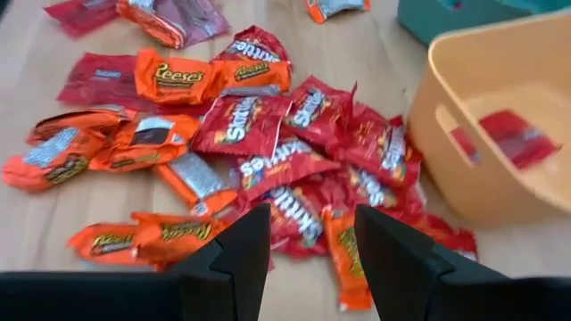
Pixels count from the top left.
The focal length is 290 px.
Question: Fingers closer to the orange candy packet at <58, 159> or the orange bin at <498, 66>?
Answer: the orange candy packet

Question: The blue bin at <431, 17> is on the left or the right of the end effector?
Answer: right

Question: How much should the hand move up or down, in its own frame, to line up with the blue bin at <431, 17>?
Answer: 92 millimetres up

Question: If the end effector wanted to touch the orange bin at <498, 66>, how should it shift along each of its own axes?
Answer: 180 millimetres right; 46 millimetres up; 179 millimetres forward

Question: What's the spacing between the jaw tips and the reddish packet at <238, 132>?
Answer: ~133 millimetres

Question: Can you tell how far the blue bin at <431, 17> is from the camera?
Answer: ~297 millimetres

